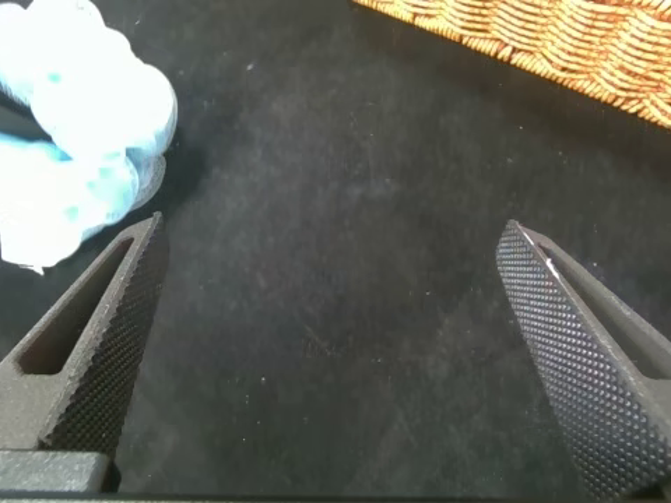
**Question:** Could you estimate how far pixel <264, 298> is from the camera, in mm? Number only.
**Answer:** 246

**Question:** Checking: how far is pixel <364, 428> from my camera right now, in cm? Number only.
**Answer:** 21.5

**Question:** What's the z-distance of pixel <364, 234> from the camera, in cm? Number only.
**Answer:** 24.4

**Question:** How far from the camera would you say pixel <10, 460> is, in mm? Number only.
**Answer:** 58

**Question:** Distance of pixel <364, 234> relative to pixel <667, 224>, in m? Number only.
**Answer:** 0.137

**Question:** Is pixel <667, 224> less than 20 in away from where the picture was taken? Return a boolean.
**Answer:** true

